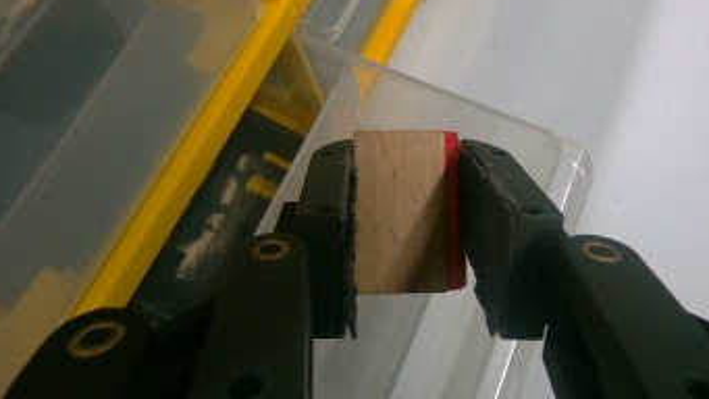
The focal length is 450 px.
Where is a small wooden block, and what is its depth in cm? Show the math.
Position in the image: (408, 256)
Edges: (409, 131), (409, 291)
Span in pixels = 291 − 131 = 160 px
Actual span ≈ 3.2 cm
Depth = focal length × actual span ÷ span in pixels = 450 × 3.2 ÷ 160 = 9.0 cm
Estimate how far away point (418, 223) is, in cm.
8.8
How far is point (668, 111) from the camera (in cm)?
23.6
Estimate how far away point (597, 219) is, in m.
0.22
